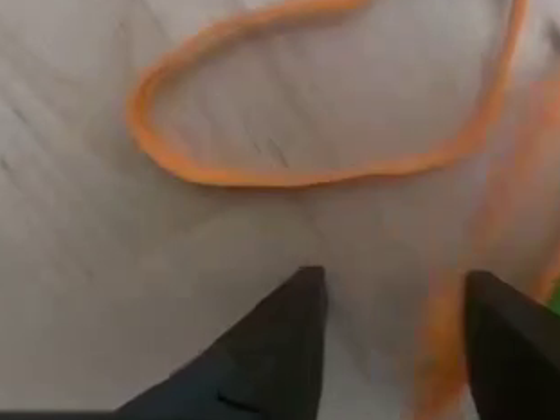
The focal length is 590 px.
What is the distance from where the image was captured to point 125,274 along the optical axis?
11.0 cm

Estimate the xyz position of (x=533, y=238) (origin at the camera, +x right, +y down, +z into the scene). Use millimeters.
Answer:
(44, 5, 98)

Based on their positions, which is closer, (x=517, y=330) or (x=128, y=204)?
(x=517, y=330)

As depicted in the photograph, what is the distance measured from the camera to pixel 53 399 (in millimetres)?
119

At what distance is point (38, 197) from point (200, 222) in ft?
0.097

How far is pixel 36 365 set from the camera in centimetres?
11.7

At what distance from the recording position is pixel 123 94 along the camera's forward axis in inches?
4.06

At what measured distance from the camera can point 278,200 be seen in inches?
4.06

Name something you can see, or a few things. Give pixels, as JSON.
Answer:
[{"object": "orange band", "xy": [559, 208]}]

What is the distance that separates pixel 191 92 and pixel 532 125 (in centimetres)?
5.8

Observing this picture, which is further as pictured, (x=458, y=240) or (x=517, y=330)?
(x=458, y=240)

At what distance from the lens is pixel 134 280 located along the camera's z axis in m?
0.111

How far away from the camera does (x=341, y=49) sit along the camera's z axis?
9.6cm

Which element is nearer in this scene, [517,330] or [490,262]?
[517,330]

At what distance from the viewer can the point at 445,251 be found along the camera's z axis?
101 mm

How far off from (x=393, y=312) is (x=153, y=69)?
6.0cm

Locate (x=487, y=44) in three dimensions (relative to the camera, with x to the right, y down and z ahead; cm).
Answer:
(3.4, -2.7, 9.2)

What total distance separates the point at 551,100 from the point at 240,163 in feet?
0.175
